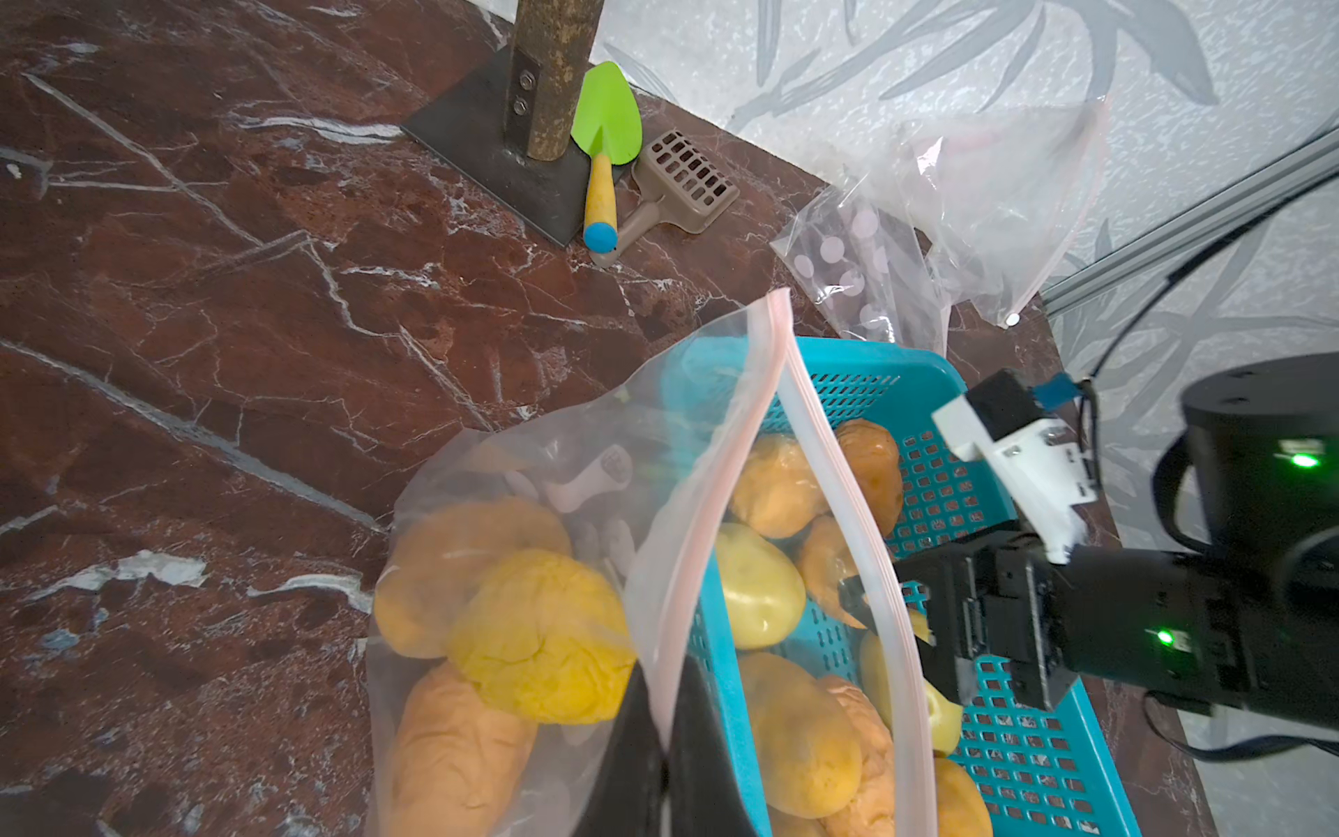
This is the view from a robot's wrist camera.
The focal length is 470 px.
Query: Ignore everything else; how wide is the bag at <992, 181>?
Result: Maybe 257 millimetres.
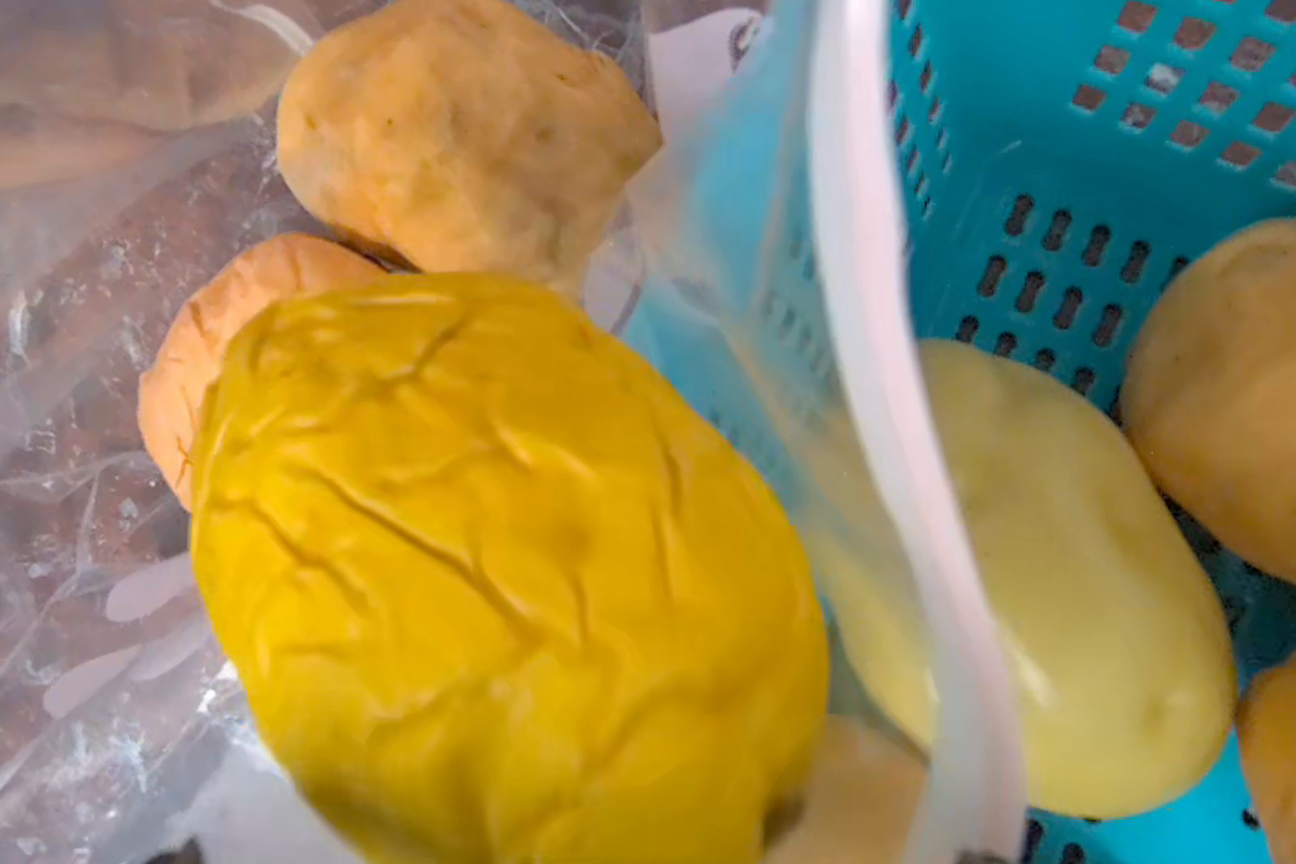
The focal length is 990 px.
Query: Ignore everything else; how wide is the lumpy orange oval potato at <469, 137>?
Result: Maybe 78 millimetres.
